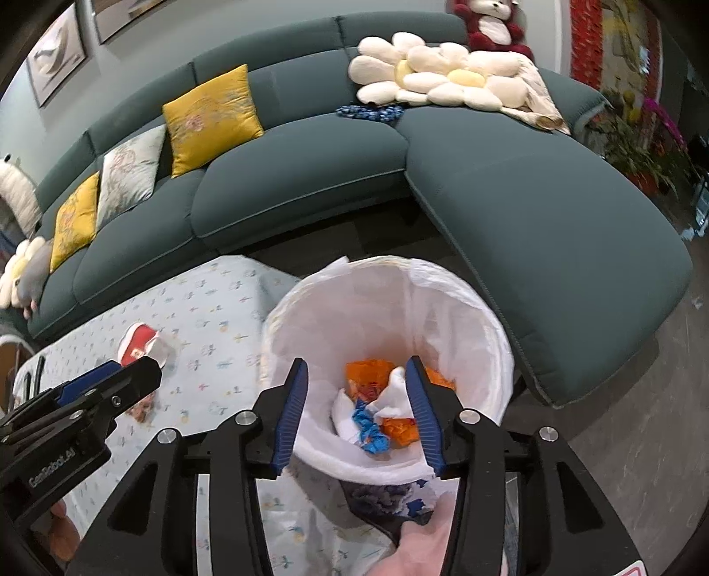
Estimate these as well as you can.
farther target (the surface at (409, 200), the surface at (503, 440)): the surface at (409, 200)
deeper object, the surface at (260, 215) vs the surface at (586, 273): the surface at (260, 215)
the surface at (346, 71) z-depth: 36.0 inches
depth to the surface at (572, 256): 15.2 inches
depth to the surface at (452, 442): 2.8 inches
